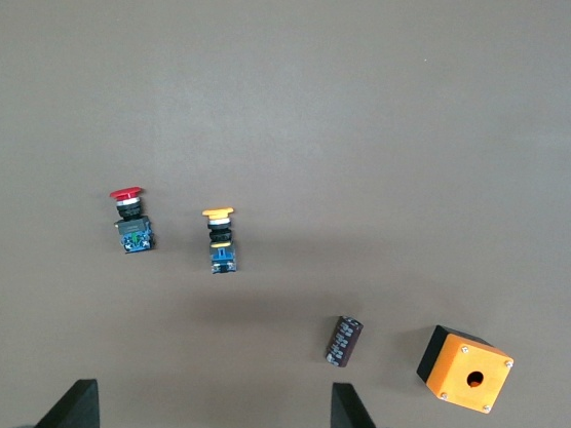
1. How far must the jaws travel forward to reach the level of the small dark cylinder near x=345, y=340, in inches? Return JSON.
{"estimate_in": 13.4}
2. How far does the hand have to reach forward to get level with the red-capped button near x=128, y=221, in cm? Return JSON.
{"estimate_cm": 33.4}
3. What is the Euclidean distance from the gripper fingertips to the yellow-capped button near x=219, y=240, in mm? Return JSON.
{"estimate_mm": 335}
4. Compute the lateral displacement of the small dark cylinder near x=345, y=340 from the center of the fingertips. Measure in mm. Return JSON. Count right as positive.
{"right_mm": 144}
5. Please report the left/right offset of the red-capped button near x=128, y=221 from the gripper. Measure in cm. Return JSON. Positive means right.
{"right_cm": -12.9}
